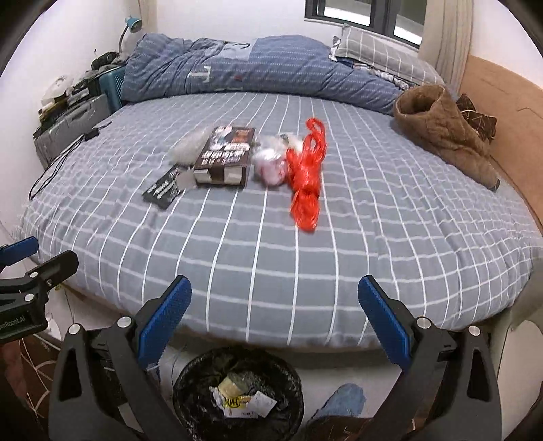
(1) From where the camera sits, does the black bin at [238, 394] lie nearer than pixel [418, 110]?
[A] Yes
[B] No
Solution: A
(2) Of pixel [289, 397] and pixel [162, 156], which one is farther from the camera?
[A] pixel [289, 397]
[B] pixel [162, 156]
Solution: B
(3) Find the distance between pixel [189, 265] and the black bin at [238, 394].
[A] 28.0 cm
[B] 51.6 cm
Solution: B
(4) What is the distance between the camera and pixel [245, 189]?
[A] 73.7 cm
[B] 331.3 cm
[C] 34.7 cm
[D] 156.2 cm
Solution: C
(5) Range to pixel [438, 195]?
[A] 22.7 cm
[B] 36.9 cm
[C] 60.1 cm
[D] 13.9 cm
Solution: B
